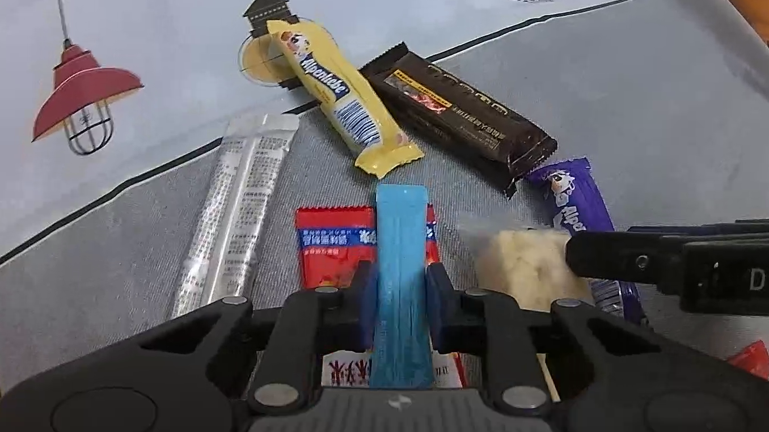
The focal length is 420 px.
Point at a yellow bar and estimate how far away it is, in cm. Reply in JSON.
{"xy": [341, 100], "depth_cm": 21.2}
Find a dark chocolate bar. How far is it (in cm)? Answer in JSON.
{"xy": [460, 117], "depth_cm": 22.8}
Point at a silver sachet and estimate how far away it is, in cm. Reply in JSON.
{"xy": [239, 211], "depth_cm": 18.1}
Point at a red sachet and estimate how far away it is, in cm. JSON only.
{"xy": [330, 248], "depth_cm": 17.6}
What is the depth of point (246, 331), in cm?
8.6
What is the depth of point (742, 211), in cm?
22.1
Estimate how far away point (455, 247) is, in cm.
19.0
